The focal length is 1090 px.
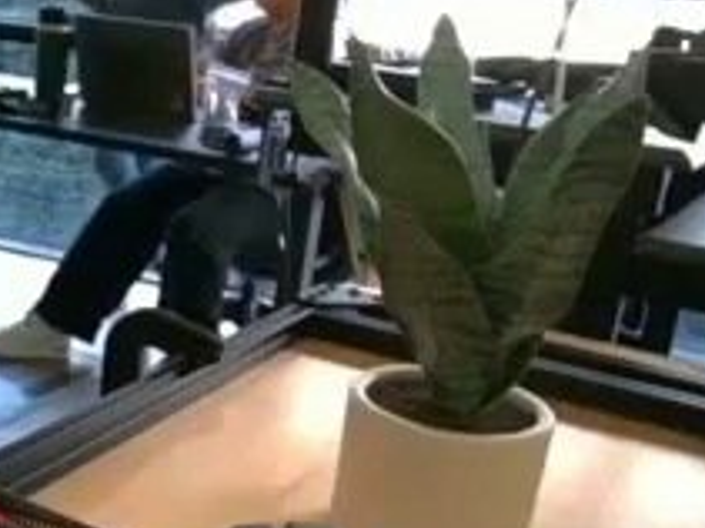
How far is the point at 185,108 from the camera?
2.281m

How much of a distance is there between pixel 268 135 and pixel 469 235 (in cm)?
177.1

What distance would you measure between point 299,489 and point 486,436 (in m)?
0.128

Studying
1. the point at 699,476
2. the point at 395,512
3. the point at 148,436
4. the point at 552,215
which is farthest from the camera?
the point at 699,476

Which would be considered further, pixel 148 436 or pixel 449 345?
pixel 148 436

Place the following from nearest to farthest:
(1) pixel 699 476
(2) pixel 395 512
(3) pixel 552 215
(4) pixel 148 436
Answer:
1. (3) pixel 552 215
2. (2) pixel 395 512
3. (4) pixel 148 436
4. (1) pixel 699 476

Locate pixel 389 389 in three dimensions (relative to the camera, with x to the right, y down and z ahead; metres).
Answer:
(0.016, 0.060, 0.518)

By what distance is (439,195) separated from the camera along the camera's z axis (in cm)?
44.5

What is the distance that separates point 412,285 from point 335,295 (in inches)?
16.62

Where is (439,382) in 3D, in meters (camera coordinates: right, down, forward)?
(0.037, 0.054, 0.496)

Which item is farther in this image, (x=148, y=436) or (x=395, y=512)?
(x=148, y=436)

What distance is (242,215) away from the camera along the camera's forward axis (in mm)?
2466

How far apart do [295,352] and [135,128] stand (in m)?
1.578

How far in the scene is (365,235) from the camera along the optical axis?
47.8 centimetres

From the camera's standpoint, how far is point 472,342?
47.5 centimetres

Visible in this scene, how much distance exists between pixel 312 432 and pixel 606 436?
0.197 metres

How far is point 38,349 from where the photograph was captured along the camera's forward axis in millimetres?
2945

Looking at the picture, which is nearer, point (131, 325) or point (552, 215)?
point (552, 215)

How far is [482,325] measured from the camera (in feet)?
1.540

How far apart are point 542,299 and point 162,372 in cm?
30.0

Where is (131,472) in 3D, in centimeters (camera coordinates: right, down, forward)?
(-11.4, 10.8, 54.5)

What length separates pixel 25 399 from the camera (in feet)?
8.790

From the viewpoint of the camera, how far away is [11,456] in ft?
1.667
